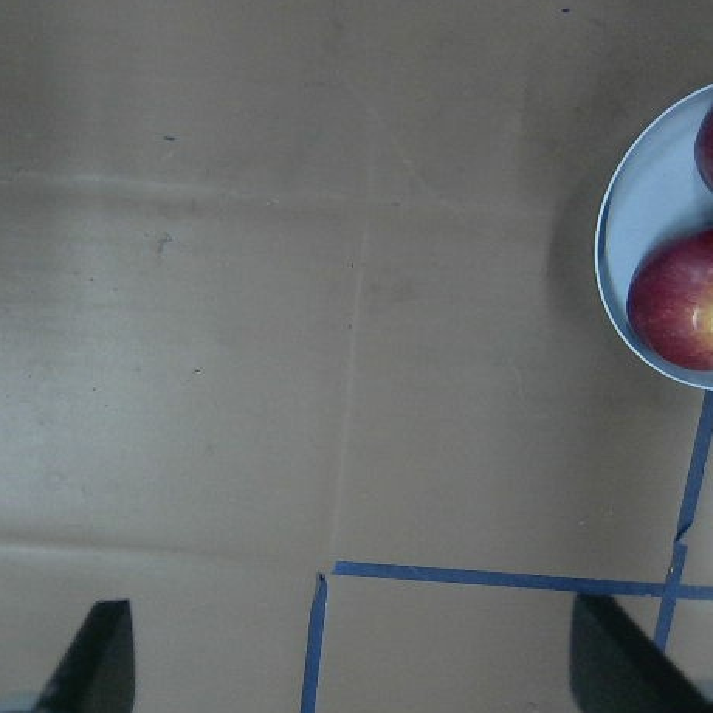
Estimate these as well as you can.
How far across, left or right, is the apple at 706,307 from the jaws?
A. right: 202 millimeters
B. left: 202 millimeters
A

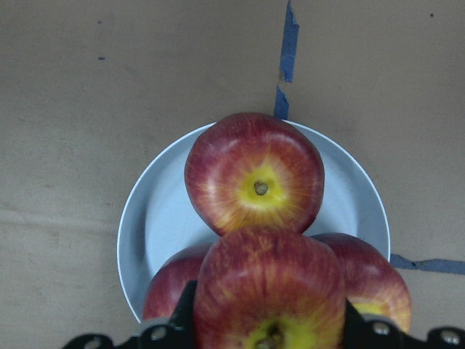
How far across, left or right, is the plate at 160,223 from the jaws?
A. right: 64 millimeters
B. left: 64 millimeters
B

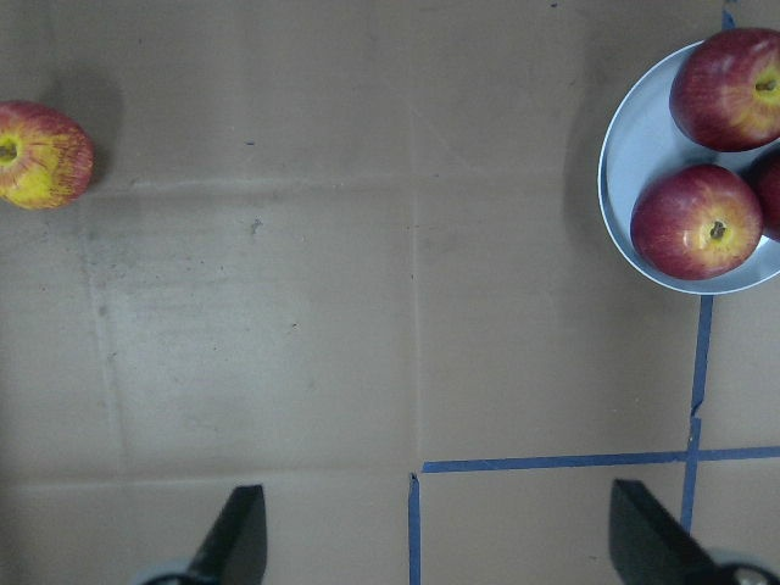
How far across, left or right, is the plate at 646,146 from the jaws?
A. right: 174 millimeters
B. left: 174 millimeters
A

